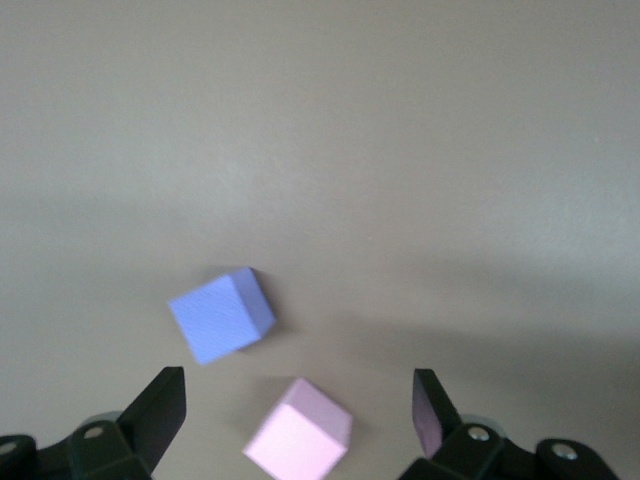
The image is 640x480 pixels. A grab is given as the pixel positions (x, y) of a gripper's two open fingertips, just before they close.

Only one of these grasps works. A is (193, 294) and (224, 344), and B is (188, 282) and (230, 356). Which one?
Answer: B

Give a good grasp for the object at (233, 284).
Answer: [[200, 276], [249, 349]]

